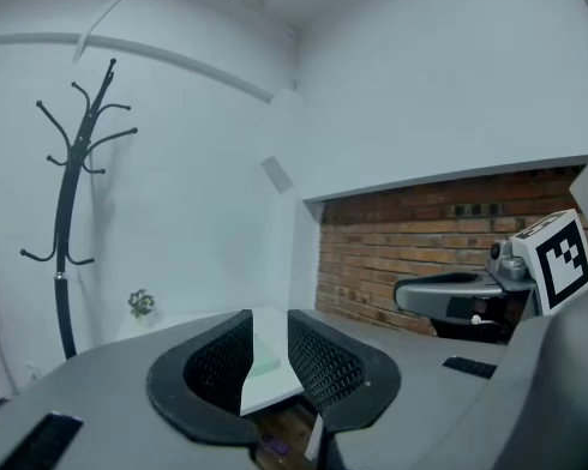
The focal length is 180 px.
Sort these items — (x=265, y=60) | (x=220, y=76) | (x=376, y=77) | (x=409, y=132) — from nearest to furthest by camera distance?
(x=409, y=132), (x=376, y=77), (x=220, y=76), (x=265, y=60)

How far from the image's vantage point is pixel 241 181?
0.980 meters

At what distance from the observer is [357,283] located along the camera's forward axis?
0.929 metres

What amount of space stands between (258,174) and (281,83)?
77.4 centimetres

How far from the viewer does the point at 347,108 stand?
838 mm

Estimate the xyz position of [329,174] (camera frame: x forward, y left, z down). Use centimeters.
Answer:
(91.7, -18.9, -31.3)

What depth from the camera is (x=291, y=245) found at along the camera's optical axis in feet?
3.402

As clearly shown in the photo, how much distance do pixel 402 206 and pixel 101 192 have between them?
1.356 metres

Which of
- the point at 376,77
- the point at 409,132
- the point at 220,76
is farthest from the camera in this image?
the point at 220,76

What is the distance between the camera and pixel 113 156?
0.536 metres

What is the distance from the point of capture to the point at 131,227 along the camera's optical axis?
0.615m

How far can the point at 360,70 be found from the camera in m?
0.763

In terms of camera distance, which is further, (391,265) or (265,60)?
(265,60)

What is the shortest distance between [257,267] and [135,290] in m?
0.653

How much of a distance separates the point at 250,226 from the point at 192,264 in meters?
0.382

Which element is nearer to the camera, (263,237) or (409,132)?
(409,132)

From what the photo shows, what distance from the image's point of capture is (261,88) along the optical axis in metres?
0.984

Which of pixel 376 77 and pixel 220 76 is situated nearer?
pixel 376 77

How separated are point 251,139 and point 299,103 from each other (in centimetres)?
44.0

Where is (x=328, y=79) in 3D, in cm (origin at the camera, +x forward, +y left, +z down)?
(93.5, -25.0, -98.3)

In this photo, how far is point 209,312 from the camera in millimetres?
849

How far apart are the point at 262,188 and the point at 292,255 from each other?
1.456 feet

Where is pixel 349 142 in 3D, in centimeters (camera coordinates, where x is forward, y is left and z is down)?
(83.2, -28.7, -45.6)
